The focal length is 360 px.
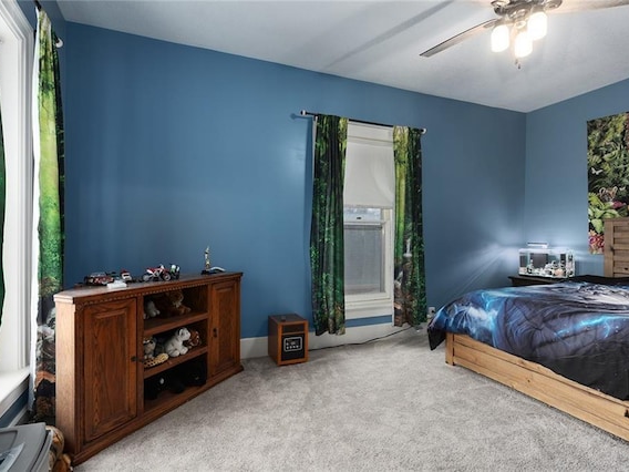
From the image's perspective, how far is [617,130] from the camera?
357 cm

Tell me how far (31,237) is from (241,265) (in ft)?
4.87

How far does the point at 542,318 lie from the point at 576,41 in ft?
7.32

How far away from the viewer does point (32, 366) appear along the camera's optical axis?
1956mm

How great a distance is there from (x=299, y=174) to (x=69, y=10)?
2.04 meters

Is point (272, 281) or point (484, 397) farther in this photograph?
point (272, 281)

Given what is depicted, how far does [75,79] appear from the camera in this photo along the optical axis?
2660 mm

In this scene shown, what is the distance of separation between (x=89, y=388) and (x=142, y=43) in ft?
8.26

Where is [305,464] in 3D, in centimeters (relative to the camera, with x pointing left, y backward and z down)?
(4, -170, 109)

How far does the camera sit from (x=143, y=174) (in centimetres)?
283

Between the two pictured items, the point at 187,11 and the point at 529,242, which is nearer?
the point at 187,11

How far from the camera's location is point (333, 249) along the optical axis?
334cm

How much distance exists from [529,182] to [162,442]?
4693mm

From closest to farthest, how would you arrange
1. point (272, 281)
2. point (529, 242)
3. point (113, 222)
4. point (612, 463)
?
1. point (612, 463)
2. point (113, 222)
3. point (272, 281)
4. point (529, 242)

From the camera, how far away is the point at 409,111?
12.6ft

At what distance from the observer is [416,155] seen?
12.2 feet

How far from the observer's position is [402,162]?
12.0ft

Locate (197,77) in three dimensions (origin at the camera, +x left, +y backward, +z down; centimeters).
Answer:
(98, -301, -133)

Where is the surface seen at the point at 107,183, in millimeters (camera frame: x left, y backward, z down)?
(1571, -2740, -400)

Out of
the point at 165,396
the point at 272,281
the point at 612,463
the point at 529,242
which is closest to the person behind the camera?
the point at 612,463

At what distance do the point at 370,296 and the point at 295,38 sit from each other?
2.51 meters

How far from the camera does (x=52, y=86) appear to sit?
6.57 feet

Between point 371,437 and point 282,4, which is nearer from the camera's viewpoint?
point 371,437
